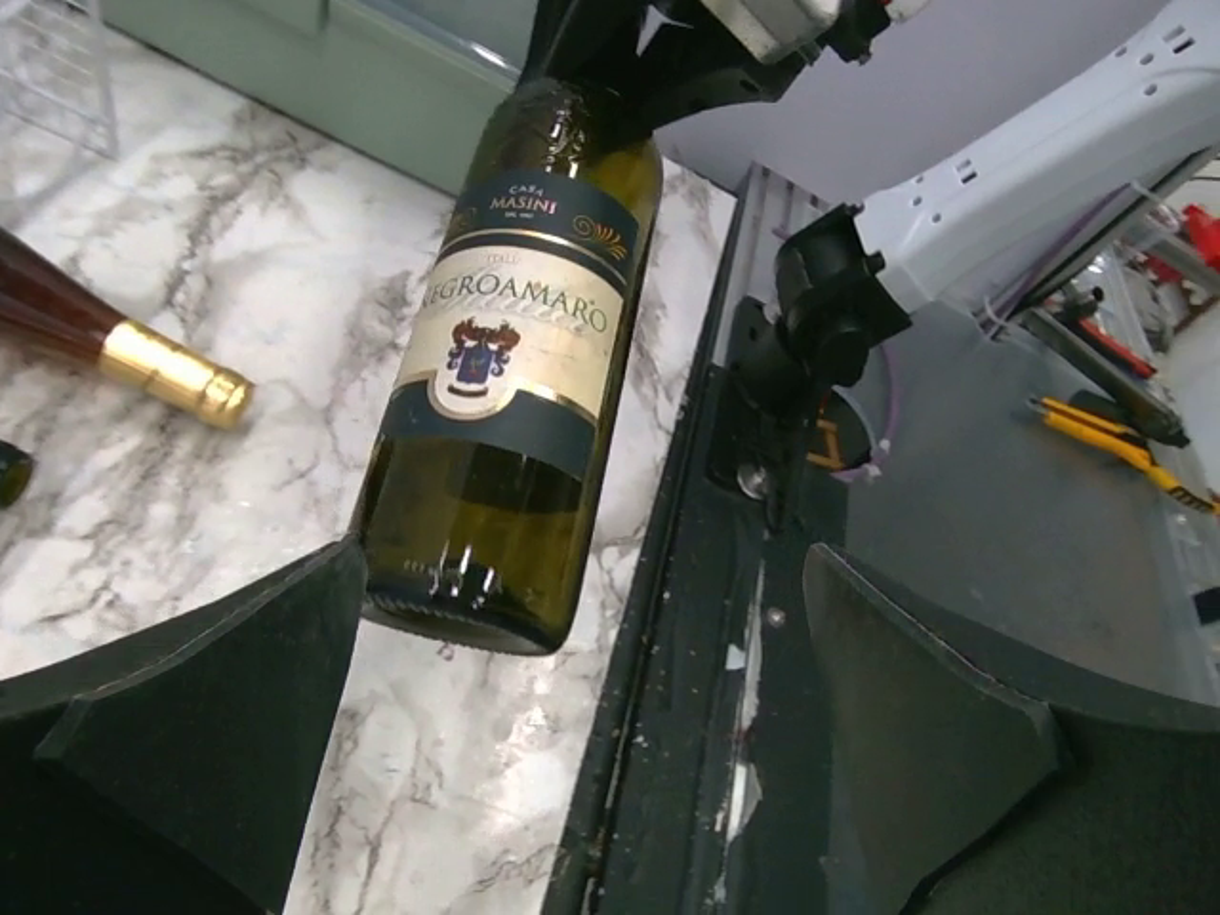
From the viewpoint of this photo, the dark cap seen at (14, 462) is 11.4 inches away.
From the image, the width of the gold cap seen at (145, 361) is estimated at 1.0 inches.
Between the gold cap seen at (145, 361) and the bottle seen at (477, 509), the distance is 9.5 inches.
